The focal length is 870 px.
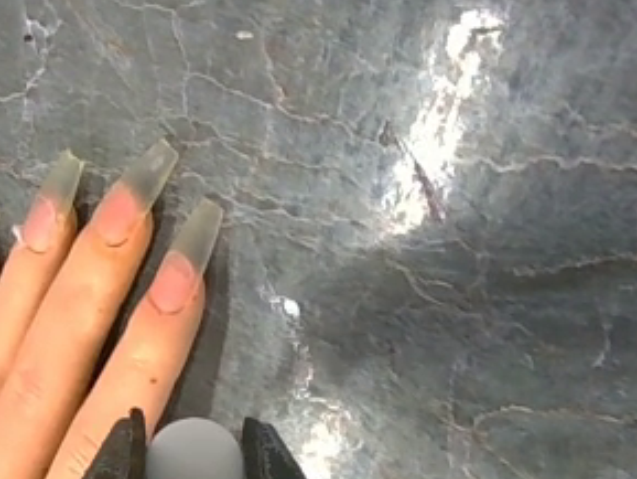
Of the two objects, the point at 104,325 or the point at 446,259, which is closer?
the point at 446,259

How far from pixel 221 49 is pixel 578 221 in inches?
2.55

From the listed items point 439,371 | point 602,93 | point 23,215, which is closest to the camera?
point 602,93

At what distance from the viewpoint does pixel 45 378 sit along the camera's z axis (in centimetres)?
17.5

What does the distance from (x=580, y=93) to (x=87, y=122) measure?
0.310ft

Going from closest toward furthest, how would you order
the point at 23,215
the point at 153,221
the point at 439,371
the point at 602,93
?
the point at 602,93 < the point at 439,371 < the point at 153,221 < the point at 23,215

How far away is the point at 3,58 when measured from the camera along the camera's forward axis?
0.583ft

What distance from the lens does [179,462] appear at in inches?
5.01

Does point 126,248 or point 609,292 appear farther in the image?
point 126,248

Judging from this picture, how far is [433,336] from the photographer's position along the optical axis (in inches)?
5.78

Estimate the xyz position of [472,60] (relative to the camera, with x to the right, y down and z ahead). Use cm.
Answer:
(2.1, -2.5, 12.9)

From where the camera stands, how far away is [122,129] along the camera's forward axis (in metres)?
0.167

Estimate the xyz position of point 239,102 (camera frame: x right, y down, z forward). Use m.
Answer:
(-0.014, -0.023, 0.151)

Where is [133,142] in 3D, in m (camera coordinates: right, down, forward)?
(-0.036, -0.019, 0.167)

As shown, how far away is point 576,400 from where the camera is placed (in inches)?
5.42

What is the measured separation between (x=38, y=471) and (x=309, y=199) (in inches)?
3.51

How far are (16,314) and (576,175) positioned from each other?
0.118 metres

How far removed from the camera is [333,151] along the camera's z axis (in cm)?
14.5

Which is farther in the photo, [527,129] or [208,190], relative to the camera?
[208,190]

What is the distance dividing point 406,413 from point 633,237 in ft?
0.167

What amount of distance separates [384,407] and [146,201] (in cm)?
5.8

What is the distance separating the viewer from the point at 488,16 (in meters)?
0.126

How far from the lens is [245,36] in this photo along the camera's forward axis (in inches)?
5.76
